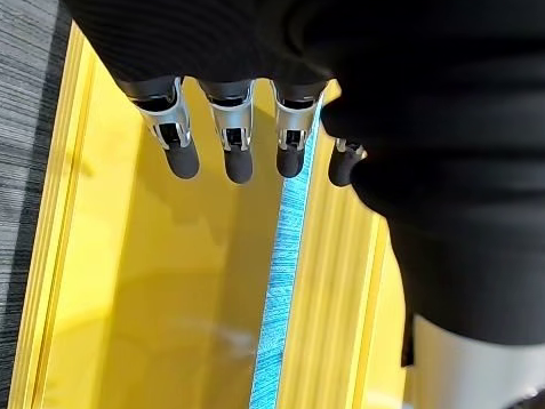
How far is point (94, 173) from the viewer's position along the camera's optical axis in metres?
0.39

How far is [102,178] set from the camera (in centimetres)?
39.7

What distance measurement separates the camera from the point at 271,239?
70.9cm

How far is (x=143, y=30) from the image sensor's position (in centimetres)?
7.8

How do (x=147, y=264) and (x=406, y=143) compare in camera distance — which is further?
(x=147, y=264)

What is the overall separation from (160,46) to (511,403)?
10.2 cm

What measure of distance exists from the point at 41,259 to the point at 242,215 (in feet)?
1.07

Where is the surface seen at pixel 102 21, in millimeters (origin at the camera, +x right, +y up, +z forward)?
(-35, 37, 77)

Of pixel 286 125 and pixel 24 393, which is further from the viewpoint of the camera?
pixel 24 393

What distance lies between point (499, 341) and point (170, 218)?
0.46 meters

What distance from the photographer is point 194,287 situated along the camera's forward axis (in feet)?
1.73

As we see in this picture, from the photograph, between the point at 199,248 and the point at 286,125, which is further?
the point at 199,248

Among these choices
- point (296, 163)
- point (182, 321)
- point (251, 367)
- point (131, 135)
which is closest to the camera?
point (296, 163)

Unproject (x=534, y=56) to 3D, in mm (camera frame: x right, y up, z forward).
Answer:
(31, 17, 47)

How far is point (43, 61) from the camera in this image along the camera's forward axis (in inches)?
18.84

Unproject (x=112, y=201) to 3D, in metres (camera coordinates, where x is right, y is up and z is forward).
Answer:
(-0.185, 0.003, 0.409)

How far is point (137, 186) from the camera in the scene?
0.44 meters

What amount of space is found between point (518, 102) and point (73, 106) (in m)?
0.40

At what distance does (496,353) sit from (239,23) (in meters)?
0.08

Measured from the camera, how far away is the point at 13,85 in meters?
0.45

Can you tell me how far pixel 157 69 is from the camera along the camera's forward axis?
0.302 feet

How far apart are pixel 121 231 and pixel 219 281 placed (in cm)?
20.6

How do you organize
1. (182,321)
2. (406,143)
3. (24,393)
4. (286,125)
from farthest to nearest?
(182,321), (24,393), (286,125), (406,143)
